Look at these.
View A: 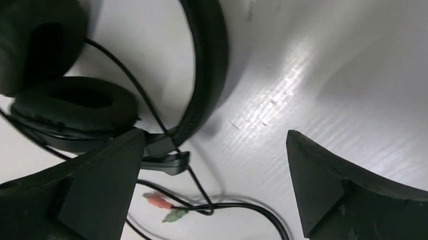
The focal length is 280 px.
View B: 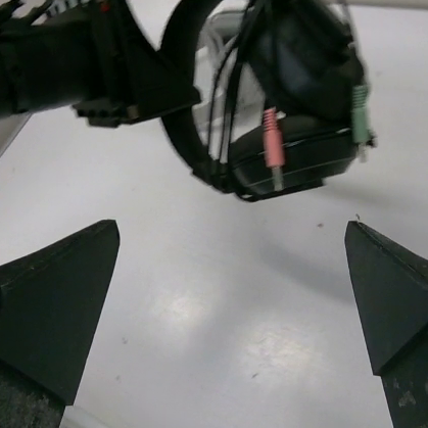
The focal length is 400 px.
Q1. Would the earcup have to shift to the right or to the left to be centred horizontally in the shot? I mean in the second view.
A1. Left

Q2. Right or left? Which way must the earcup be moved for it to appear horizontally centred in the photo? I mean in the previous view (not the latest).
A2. Right

